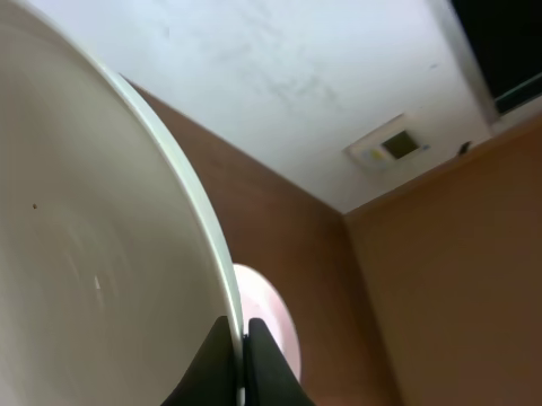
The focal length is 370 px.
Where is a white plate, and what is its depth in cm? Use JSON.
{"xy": [27, 226], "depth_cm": 13.8}
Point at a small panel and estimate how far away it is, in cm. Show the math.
Location: (394, 143)
Opposite edges: (388, 152), (412, 138)
Size in the image = √((412 − 388)² + (152 − 138)²) = 28 px
True size ≈ 5.3 cm
Depth = focal length × true size ÷ size in the image = 370 × 5.3 ÷ 28 = 70.0 cm
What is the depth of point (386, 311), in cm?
80.0
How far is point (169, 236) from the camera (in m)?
0.107
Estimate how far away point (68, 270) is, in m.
0.129
